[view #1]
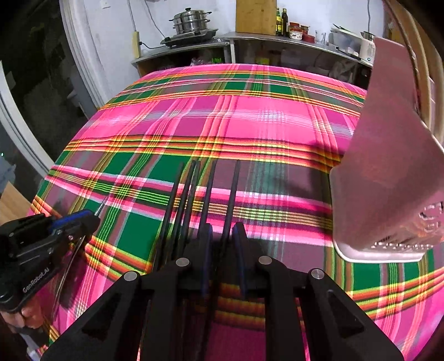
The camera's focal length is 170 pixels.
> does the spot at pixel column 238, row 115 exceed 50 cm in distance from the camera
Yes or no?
no
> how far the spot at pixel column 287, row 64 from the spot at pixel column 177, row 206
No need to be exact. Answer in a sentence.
It comes to 143 cm.
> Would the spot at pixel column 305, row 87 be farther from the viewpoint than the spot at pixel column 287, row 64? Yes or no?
no
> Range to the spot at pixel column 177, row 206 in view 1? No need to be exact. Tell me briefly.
Somewhere near 14 cm.
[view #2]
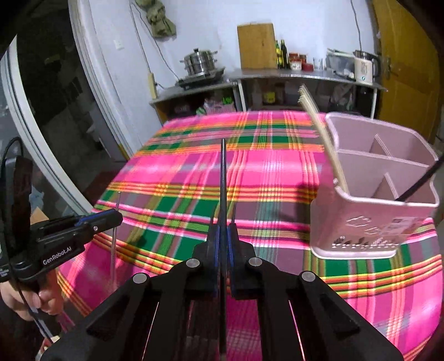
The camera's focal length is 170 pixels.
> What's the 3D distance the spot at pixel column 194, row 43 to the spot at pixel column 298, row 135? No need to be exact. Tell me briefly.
Approximately 152 cm.
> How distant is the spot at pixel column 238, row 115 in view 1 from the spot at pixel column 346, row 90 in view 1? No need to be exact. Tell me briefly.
Roughly 32 cm.
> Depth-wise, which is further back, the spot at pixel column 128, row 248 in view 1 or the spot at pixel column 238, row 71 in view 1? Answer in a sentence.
The spot at pixel column 238, row 71 in view 1 is further away.
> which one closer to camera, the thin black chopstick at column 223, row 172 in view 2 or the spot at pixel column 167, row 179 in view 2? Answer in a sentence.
The thin black chopstick at column 223, row 172 in view 2 is nearer the lens.
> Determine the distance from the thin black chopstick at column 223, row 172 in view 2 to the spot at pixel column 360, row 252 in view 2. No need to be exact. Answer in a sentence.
My estimate is 20 cm.
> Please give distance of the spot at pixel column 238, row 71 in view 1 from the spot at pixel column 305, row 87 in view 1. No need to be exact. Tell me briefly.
Best guess: 17 cm.
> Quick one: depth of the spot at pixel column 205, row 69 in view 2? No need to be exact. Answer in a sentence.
Its depth is about 110 cm.
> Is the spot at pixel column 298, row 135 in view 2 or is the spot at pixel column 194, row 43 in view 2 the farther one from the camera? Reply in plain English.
The spot at pixel column 194, row 43 in view 2, I'd say.
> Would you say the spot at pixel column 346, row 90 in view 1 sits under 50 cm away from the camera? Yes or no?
yes
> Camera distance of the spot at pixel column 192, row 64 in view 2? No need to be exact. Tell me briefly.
Looks like 107 cm.
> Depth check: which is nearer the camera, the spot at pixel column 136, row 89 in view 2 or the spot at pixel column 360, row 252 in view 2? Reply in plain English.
The spot at pixel column 360, row 252 in view 2, by the look of it.
